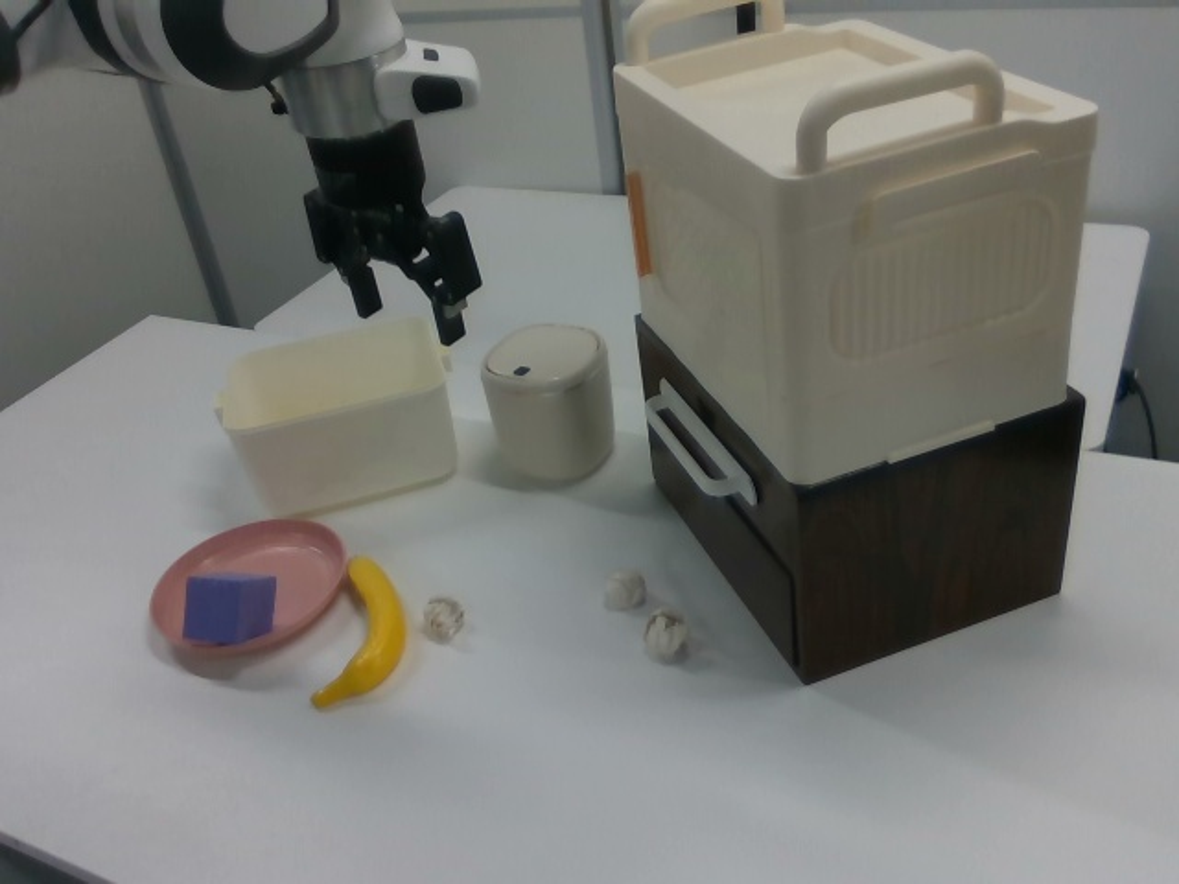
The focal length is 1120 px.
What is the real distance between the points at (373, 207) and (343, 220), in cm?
6.6
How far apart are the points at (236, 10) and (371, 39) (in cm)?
10.9
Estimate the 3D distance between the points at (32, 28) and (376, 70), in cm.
20.0
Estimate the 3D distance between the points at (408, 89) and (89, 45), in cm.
19.1
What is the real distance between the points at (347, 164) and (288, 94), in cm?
5.7
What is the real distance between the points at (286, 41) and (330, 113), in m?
0.082
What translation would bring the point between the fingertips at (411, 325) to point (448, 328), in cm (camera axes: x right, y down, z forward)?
3.4, 0.7, -4.0
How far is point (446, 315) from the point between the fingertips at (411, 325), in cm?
5.8
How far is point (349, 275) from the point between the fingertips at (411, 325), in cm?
6.3
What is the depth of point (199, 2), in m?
0.608
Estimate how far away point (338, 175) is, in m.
0.760
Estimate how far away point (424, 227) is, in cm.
78.4
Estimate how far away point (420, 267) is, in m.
0.804
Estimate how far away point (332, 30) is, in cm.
68.6
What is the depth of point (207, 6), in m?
0.610
